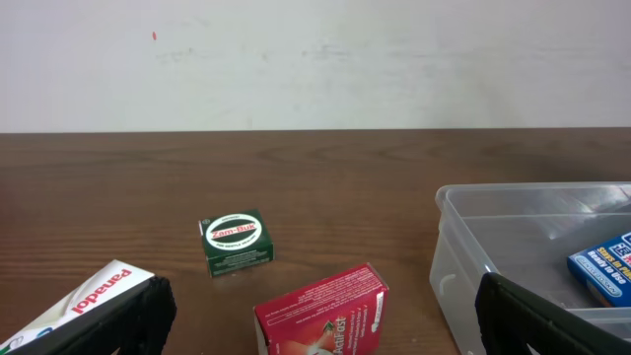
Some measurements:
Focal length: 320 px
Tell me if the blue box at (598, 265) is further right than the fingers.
Yes.
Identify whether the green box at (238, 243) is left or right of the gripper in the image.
Left.
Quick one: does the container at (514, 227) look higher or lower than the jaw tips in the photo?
Higher.
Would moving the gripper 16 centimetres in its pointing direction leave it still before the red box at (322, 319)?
No.
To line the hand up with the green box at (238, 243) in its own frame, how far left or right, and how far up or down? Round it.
8 centimetres to the left, 12 centimetres down.
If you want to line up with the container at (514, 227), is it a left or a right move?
Right.
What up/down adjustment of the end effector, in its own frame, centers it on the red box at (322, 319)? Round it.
9 centimetres down.
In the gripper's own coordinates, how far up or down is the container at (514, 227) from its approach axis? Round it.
10 centimetres down.
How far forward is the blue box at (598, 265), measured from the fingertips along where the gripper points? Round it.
15 centimetres.
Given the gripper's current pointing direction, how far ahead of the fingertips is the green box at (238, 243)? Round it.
18 centimetres.
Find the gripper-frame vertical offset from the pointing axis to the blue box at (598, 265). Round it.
12 centimetres down.
